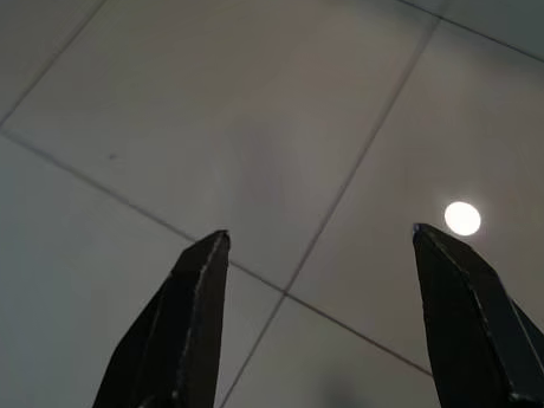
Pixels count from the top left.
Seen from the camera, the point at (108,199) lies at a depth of 83.9 cm.
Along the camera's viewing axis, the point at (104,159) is 85.5 cm out.
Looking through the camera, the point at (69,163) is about 85.9 cm away.
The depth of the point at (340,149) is 82.1 cm.
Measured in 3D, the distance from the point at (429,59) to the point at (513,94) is 15.4 cm.
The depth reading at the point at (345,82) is 84.2 cm.
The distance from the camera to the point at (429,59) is 84.3 cm.
